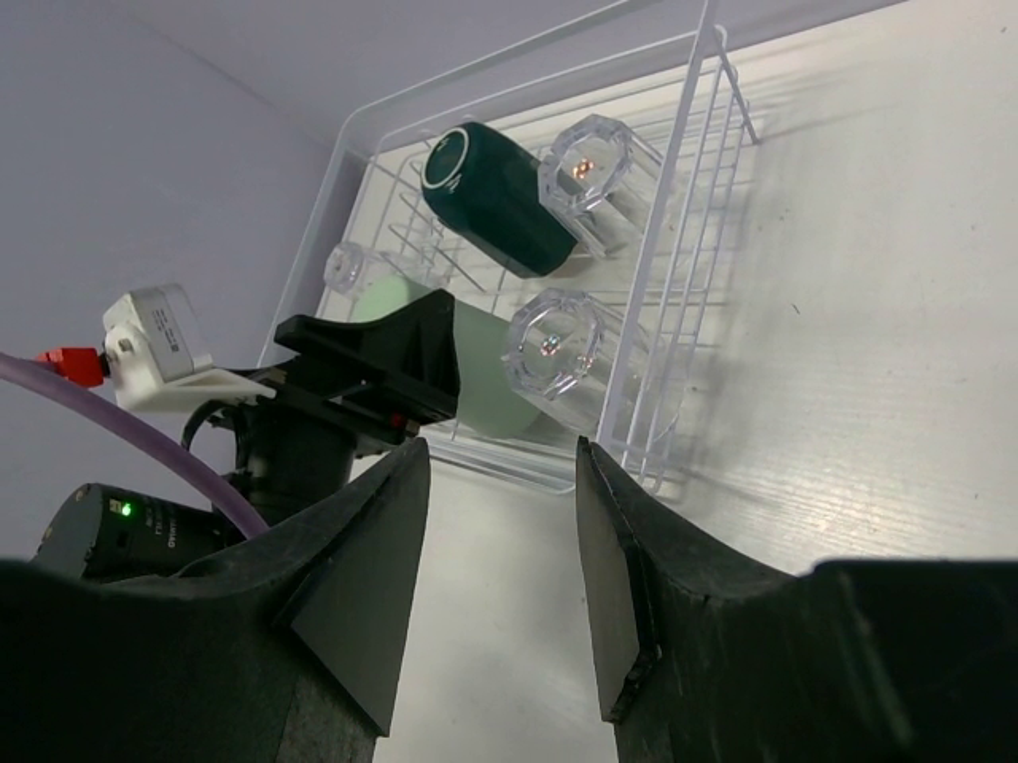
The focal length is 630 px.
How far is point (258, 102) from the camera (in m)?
0.756
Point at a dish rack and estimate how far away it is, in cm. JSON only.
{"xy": [373, 158], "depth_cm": 81.2}
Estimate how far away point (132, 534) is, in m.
0.241
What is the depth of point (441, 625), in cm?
48.8
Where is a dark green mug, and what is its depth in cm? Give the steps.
Position in the image: (479, 178)
Edges: (433, 151), (572, 249)
Apparent span = sqrt((572 - 433)^2 + (249 - 151)^2) = 170 px
True span ≈ 12.3 cm
Distance = focal length * true span / apparent span = 630 * 12.3 / 170 = 45.6 cm
